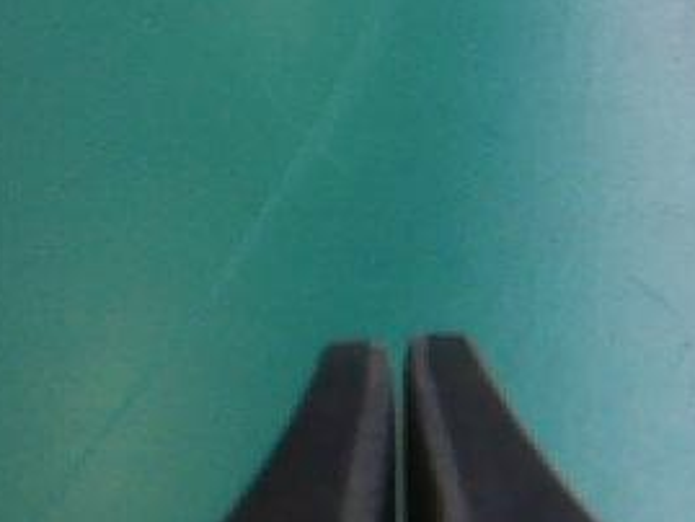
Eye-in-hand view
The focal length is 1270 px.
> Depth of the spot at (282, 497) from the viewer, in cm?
Approximately 9.1cm
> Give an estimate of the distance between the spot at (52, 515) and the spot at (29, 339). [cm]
Approximately 5.5cm
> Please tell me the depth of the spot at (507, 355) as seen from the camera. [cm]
Approximately 33.6cm
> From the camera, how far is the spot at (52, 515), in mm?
Approximately 315mm
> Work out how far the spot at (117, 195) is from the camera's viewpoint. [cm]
Approximately 38.5cm
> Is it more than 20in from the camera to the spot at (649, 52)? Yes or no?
No
